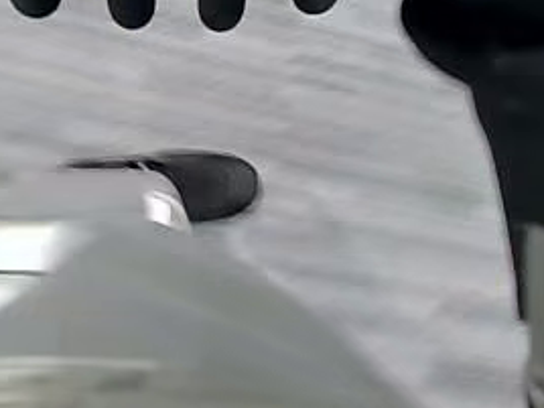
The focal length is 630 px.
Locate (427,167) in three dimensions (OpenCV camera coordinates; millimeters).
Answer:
(171, -42, 722)

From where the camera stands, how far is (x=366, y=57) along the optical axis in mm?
714

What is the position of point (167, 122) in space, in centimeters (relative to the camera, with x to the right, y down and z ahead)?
(-10.6, -8.2, 62.5)

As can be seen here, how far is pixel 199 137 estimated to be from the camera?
0.634 m

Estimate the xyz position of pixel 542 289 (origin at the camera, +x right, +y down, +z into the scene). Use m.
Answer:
(0.032, 0.010, 0.079)

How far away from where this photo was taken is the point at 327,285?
2.160 ft

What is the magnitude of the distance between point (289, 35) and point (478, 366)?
15.99 inches

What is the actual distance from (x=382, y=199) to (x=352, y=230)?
0.051 meters

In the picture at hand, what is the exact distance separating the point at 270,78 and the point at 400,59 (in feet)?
0.532

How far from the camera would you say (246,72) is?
2.169ft

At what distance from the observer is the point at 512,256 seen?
86 mm

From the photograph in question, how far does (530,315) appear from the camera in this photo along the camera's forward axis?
8.7cm

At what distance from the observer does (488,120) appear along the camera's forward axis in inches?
2.54

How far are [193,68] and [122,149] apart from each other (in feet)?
0.377

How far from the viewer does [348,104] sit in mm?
698

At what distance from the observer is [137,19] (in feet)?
0.676

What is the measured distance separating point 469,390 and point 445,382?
30 mm
